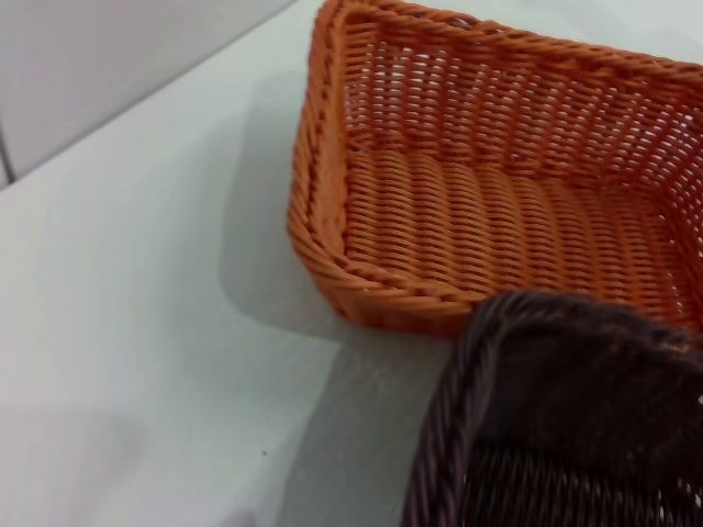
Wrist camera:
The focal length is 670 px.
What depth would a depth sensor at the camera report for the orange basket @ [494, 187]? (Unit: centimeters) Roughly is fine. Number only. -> 45
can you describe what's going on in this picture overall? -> two woven baskets, one orange and one very dark, are close together on the right side of a white surface. the dark one is nearer the camera and partly cut off by the frame. the left side is mostly bare, with some soft shadows.
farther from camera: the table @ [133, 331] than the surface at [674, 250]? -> no
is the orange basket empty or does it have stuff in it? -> it looks empty
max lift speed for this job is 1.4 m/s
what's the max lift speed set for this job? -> the max lift speed is 1.4 m/s.
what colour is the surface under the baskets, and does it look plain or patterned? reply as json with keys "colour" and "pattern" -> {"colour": "white", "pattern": "plain"}
